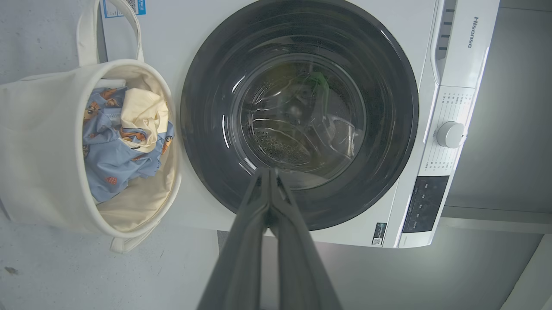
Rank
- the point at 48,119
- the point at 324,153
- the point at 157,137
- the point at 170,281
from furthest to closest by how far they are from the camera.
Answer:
the point at 170,281
the point at 324,153
the point at 157,137
the point at 48,119

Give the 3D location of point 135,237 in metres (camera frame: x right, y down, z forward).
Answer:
(-0.248, 0.156, 0.367)

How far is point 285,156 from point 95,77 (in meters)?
0.385

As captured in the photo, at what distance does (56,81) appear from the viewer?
25.6 cm

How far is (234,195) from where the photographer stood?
51.3 centimetres

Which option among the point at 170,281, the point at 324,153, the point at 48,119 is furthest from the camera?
the point at 170,281

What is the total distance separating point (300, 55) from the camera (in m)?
0.443

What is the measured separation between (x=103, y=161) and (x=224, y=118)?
0.249 m

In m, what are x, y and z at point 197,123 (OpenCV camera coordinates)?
(-0.171, -0.057, 0.464)

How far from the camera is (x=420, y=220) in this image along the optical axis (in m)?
0.588

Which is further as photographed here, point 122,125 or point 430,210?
point 430,210

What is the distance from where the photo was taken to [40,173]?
0.273 m

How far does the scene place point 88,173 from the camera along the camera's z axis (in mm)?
308

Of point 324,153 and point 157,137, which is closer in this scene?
point 157,137

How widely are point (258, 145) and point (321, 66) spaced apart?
23.5 centimetres

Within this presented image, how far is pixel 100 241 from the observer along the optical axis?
560 mm

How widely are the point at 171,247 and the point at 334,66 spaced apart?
0.972m

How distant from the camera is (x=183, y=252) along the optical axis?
40.24 inches

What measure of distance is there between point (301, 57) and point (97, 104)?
1.243 feet

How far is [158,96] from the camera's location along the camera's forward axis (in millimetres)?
386

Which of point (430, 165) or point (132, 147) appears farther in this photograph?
point (430, 165)

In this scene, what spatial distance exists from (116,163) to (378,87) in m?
0.483

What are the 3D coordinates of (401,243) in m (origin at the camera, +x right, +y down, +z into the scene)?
(0.363, 0.274, 0.601)
